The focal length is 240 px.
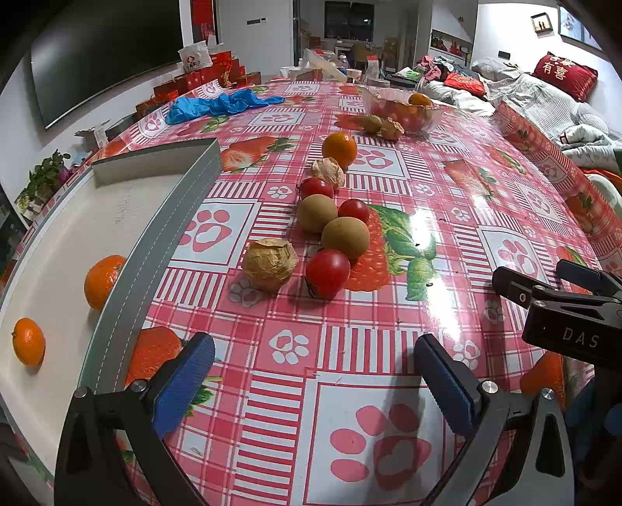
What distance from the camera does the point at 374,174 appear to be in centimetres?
20.9

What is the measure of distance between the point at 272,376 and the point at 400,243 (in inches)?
4.57

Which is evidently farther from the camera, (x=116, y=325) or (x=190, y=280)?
(x=190, y=280)

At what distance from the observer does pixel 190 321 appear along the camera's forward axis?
0.121 m

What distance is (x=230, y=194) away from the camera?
19.0 cm

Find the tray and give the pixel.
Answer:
(77,234)

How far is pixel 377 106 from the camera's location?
0.262m

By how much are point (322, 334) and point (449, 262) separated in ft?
0.327

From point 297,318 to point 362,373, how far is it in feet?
0.144

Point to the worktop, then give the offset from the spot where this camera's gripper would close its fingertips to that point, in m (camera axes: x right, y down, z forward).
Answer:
(389, 319), offset (0.041, -0.006, -0.008)

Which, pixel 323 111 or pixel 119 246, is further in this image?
pixel 323 111

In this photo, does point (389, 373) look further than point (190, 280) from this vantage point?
No

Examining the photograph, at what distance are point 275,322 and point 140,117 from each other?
6.854ft

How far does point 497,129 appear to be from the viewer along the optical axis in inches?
15.47

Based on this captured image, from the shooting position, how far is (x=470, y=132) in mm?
344

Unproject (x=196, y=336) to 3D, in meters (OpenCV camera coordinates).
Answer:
(-0.054, 0.032, 0.098)

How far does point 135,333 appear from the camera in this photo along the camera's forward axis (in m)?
0.107

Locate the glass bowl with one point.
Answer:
[404,113]

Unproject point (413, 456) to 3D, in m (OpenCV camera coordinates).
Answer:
(0.046, 0.088, 0.078)

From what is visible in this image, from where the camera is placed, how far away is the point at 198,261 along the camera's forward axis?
5.74 inches
